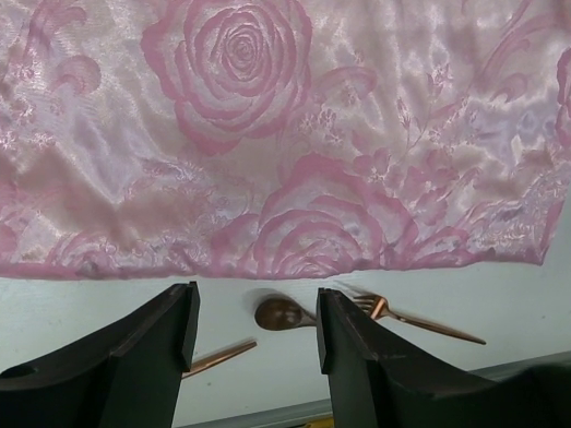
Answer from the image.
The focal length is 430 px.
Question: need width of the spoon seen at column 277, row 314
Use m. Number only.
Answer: 0.031

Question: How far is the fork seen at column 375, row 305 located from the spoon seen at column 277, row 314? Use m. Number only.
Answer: 0.107

